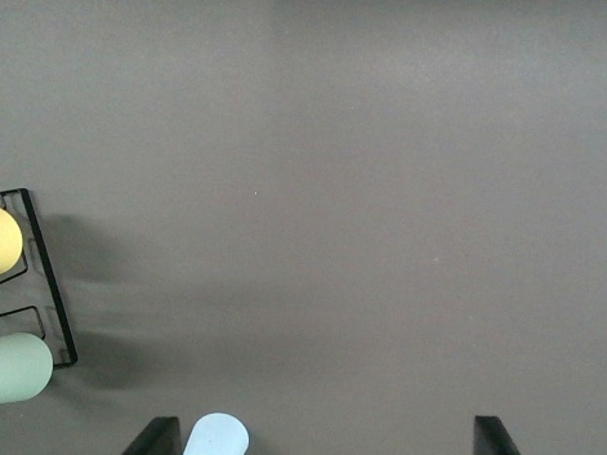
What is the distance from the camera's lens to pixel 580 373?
23.43 inches

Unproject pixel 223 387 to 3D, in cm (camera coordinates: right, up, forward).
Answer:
(-10.3, -20.8, 64.6)

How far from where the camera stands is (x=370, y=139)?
22.57 inches

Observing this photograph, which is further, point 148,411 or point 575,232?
point 148,411

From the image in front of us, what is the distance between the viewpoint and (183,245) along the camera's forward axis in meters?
0.618

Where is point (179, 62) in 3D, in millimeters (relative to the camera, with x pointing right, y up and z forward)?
(-136, 183, 581)

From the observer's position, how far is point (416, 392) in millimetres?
621

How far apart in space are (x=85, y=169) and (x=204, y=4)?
233mm

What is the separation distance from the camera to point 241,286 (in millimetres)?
619

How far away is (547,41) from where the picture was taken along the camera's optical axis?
21.09 inches

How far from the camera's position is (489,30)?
54.0 cm

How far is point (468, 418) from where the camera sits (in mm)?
621

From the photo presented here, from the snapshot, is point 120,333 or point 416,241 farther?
point 120,333

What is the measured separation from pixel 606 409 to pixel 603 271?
0.619 feet

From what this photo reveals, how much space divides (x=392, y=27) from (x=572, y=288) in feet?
1.224

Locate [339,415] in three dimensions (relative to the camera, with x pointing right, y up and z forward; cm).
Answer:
(4.7, -24.7, 63.8)

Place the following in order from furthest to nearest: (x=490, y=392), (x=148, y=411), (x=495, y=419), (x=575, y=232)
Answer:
1. (x=148, y=411)
2. (x=490, y=392)
3. (x=575, y=232)
4. (x=495, y=419)

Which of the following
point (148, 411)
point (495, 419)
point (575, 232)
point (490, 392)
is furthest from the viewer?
point (148, 411)

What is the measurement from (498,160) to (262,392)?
41.0cm

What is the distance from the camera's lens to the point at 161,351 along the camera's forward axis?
646 mm

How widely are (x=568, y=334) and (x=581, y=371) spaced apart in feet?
0.183

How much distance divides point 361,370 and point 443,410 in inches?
4.80

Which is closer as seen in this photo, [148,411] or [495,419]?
[495,419]
